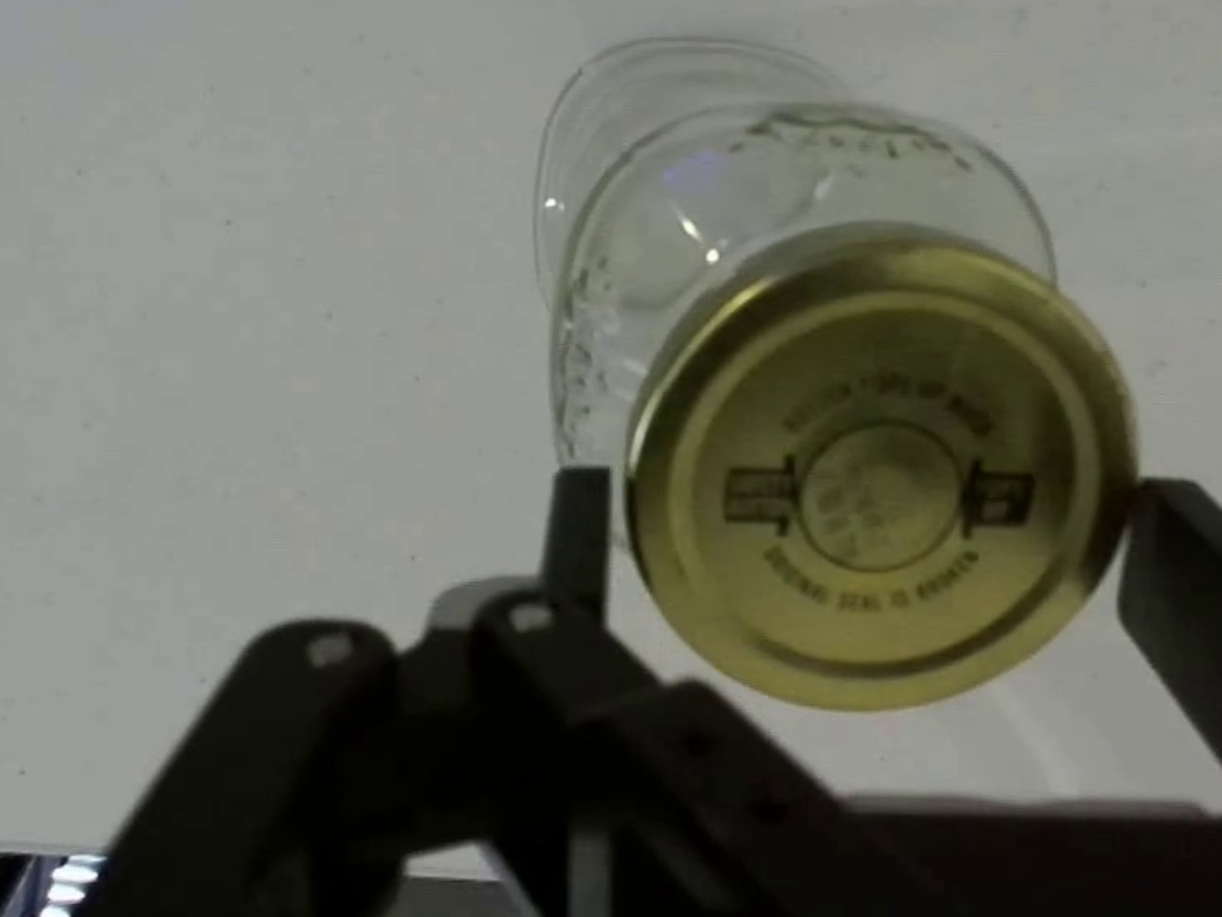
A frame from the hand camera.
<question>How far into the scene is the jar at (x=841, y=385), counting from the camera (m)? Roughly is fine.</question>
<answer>0.15 metres</answer>
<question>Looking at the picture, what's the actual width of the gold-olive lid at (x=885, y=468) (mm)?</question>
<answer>67 millimetres</answer>
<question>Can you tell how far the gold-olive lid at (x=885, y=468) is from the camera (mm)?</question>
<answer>157 millimetres</answer>
